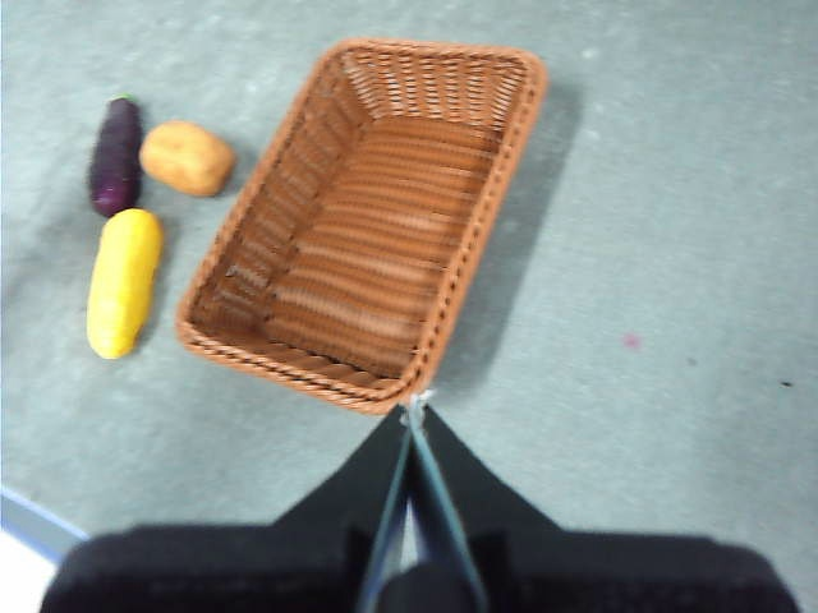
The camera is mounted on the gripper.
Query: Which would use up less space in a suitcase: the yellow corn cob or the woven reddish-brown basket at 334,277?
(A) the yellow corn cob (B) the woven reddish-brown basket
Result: (A) the yellow corn cob
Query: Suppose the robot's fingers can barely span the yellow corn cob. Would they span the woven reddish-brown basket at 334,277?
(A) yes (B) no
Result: (B) no
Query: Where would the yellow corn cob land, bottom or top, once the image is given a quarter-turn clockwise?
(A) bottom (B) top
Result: (B) top
